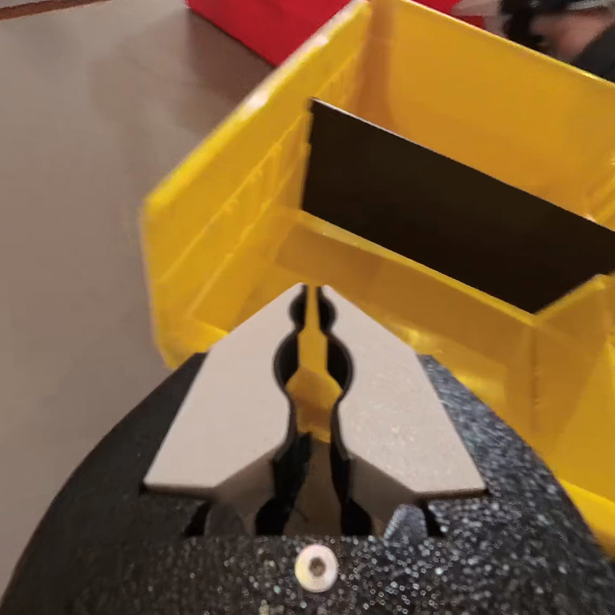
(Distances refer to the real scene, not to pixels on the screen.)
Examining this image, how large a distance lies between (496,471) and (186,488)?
5.8 cm

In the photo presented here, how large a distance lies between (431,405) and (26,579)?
77 mm

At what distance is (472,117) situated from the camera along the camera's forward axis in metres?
0.286

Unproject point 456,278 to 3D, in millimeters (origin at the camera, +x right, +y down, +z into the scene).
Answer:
(107, -19, 251)

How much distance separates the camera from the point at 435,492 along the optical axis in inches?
2.42

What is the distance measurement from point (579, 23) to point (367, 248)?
0.332 metres

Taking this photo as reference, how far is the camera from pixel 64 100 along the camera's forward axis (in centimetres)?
28.8

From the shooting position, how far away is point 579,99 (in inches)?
10.07

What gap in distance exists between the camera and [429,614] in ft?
0.141

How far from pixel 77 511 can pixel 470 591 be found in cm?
6.2

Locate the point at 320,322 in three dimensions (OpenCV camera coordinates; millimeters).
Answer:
(5, 6, 128)

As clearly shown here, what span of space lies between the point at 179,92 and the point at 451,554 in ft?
1.257

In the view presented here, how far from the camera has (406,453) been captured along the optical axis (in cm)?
6.8

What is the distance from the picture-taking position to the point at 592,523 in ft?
0.402

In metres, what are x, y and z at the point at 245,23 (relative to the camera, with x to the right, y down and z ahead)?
(-0.063, -0.291, 0.382)

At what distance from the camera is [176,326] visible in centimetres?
13.7

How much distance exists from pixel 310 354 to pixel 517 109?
24.8 cm

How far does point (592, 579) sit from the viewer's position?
0.050m
